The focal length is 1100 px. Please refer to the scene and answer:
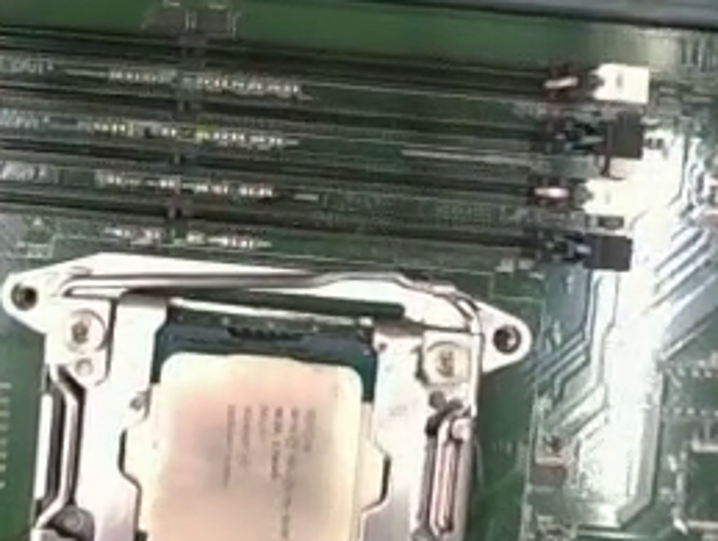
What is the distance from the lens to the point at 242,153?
0.213m

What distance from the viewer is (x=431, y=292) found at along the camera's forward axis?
21.9cm

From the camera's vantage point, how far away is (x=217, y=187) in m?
0.214

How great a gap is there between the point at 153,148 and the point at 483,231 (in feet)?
0.219

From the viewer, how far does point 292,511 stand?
21.4 cm

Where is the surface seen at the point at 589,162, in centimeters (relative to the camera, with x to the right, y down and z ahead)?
(4.3, -2.1, 21.3)

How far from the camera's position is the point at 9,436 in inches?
8.46

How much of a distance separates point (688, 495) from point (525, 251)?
0.196ft

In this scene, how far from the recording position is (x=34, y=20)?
207 mm

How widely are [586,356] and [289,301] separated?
2.38 inches

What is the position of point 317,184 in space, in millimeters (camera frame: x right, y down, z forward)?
(-9, -17, 215)

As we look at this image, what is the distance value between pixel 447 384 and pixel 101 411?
6.7 centimetres

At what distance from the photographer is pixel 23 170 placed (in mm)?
209

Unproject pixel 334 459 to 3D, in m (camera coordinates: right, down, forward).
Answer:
(-0.005, 0.036, 0.214)

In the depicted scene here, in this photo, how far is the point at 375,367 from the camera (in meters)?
0.216

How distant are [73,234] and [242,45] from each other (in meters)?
0.050

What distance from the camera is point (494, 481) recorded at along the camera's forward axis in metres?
0.227

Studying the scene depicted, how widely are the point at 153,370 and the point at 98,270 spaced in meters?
0.022
